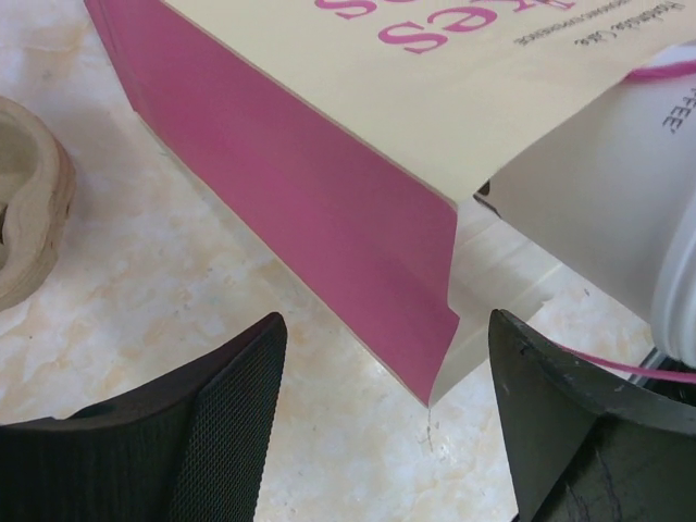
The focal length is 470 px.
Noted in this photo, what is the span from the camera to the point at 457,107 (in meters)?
0.11

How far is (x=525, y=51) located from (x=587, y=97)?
29mm

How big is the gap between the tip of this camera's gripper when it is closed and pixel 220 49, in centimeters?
10.1

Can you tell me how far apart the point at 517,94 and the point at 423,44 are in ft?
0.13

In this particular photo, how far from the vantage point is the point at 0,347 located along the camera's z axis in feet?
0.91

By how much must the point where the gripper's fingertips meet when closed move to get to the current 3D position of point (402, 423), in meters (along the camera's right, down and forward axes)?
(0.027, 0.097, 0.186)

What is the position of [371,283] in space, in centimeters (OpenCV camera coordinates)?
(0.8, 0.7, 15.0)

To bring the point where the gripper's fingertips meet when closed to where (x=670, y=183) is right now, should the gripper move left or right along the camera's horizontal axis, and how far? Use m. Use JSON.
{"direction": "right", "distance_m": 0.060}

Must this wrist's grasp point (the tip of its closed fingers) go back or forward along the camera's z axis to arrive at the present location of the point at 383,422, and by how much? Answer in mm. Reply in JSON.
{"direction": "forward", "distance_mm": 182}

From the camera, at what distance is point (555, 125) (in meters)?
0.10

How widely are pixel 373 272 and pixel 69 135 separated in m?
0.26

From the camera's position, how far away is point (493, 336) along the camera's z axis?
0.454 feet

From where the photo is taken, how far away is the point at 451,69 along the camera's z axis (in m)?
0.13

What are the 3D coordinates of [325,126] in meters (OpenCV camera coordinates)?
(-0.006, -0.035, 0.123)

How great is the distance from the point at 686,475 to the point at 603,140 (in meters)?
0.09

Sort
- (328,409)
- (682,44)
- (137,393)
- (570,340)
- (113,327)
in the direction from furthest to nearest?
(570,340) > (328,409) > (113,327) > (682,44) > (137,393)

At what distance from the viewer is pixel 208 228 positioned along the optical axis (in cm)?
32.5

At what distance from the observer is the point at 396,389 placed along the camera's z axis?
1.112 ft

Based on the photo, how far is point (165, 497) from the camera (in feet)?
0.24

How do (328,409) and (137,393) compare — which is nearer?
(137,393)

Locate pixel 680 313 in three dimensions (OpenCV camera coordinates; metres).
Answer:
(0.077, 0.012, 0.102)

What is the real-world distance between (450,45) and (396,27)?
0.02 meters

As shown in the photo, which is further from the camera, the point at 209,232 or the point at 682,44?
the point at 209,232

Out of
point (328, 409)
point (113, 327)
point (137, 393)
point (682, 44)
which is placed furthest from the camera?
point (328, 409)

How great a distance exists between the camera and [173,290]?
12.22 inches

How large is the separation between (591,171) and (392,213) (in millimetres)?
52

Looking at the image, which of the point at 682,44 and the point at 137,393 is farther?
the point at 682,44
